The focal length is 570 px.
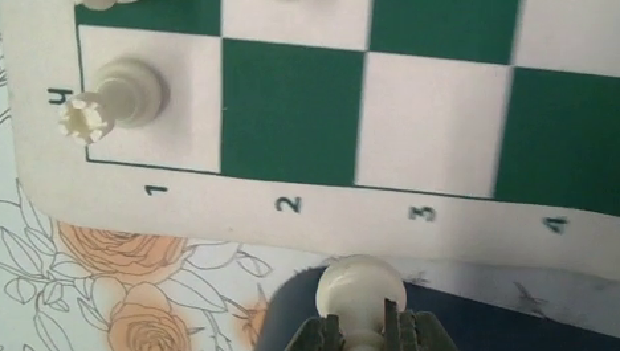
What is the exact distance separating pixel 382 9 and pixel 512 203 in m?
0.063

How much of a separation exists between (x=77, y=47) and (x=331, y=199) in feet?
0.255

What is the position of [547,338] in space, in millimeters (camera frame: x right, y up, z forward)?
(68, -46, 158)

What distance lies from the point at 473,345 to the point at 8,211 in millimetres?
138

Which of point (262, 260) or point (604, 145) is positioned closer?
point (604, 145)

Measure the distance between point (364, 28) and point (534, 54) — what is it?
4.3cm

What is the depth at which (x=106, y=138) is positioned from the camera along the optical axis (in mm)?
160

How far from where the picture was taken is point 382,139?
0.494 feet

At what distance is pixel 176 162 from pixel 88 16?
0.044 meters

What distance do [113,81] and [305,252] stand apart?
70mm

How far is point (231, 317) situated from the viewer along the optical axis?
0.179 m

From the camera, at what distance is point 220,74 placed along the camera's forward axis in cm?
14.9

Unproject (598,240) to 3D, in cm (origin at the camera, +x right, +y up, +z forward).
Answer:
(8.1, -1.8, 15.3)

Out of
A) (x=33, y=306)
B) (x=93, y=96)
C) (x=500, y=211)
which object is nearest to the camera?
(x=93, y=96)

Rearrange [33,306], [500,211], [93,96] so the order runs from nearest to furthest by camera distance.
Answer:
[93,96], [500,211], [33,306]

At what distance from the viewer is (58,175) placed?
6.53 inches

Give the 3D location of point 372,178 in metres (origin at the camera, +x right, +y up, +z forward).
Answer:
(0.017, -0.001, 0.155)

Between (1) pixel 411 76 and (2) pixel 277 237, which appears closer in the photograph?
(1) pixel 411 76

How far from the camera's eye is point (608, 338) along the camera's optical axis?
0.164m

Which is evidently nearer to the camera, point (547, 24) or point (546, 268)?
point (547, 24)

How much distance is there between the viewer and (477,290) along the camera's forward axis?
0.165 metres

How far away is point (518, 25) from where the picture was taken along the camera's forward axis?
0.444ft

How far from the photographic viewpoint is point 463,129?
14.7 centimetres
